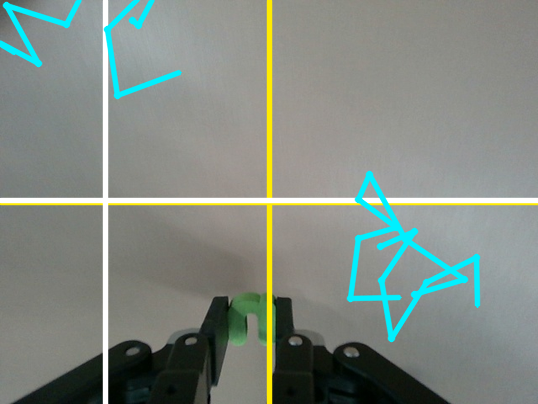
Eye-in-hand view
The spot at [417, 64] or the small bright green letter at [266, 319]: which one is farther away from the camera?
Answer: spot at [417, 64]
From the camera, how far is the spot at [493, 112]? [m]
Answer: 0.177
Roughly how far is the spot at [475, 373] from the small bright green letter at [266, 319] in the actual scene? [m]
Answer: 0.147
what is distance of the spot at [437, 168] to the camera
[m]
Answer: 0.181
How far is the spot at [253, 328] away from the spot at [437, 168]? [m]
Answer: 0.140
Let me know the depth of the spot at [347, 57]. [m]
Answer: 0.172
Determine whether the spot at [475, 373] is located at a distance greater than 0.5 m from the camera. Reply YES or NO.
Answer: NO
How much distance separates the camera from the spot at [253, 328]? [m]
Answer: 0.194
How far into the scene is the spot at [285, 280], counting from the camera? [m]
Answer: 0.189
